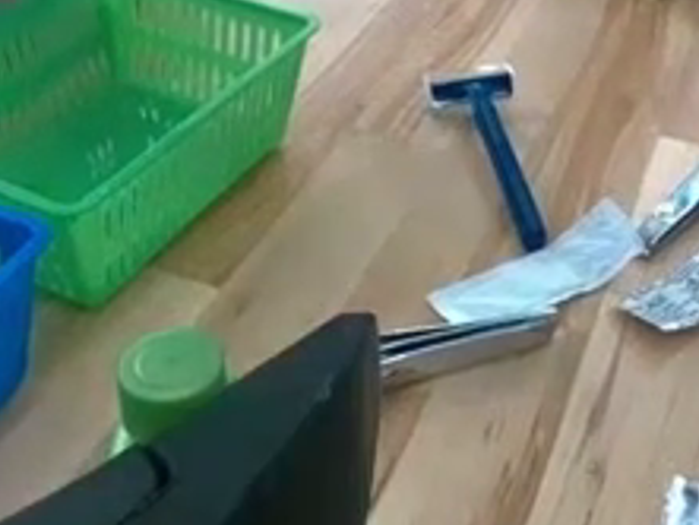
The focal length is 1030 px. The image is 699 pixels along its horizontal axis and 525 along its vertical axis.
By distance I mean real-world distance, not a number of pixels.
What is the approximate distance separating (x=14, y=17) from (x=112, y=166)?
70 mm

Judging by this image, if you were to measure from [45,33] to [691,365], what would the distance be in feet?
0.97

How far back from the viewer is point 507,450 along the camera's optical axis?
0.33 metres

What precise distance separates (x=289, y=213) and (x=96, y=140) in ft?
0.31

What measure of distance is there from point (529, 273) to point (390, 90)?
14.6 cm

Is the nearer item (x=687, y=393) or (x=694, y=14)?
(x=687, y=393)

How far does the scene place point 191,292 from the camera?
38.6 centimetres

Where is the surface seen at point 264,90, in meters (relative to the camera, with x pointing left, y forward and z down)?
(0.033, 0.416, -0.069)

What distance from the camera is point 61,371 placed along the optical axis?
14.03 inches

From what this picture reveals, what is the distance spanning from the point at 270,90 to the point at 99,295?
107mm

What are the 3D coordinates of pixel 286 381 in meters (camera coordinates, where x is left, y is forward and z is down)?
(0.005, 0.090, 0.010)

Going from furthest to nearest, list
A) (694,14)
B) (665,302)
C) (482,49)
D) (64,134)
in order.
(694,14) → (482,49) → (64,134) → (665,302)

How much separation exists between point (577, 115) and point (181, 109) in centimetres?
18.3

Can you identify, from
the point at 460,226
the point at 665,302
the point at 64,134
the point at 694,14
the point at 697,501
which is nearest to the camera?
the point at 697,501

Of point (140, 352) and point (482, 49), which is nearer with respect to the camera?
point (140, 352)

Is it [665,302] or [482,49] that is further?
[482,49]

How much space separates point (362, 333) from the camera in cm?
10.3

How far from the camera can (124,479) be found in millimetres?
74

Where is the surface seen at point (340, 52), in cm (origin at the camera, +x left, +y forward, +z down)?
(0.3, 52.7, -10.8)

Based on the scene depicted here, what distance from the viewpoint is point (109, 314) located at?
0.38 meters

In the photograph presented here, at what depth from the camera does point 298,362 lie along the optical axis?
0.10 metres

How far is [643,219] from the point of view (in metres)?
0.42

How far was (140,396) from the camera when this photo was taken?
21.8 centimetres
